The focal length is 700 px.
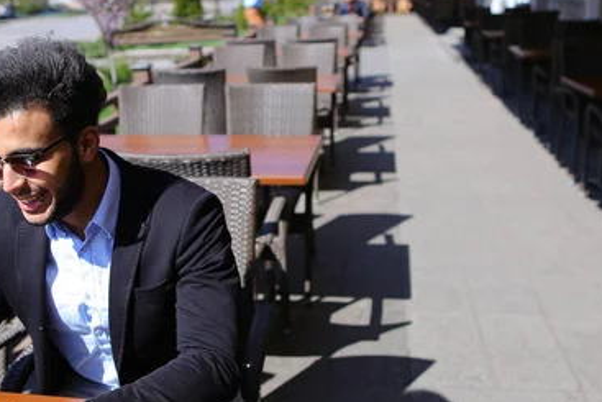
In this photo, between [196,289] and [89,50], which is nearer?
[196,289]

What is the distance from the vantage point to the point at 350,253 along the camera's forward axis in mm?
4103

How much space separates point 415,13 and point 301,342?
1043 inches

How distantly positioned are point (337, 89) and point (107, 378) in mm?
4285

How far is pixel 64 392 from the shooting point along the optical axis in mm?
1624

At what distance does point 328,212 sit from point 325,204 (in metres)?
0.19

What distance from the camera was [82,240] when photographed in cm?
144

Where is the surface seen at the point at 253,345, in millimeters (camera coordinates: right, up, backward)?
(-123, -372, -1802)

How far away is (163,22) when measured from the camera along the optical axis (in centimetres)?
1757

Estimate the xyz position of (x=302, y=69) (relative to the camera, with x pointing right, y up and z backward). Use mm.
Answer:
(11, 934, -4940)

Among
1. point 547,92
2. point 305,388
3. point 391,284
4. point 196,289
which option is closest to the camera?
point 196,289

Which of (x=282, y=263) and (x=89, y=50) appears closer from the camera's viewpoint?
(x=282, y=263)

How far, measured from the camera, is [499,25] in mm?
10136

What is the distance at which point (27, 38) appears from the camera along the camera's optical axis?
4.70ft

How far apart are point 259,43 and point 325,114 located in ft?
4.90

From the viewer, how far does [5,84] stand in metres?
1.25

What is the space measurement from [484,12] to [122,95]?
318 inches

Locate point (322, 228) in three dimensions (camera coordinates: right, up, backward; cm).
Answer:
(14, -18, -451)

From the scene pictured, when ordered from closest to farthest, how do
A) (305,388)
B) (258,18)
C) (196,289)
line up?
1. (196,289)
2. (305,388)
3. (258,18)

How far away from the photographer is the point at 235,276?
145 cm

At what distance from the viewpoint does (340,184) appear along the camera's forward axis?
5501 millimetres

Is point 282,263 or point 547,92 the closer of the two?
point 282,263

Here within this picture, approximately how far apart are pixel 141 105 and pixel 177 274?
2.73 meters
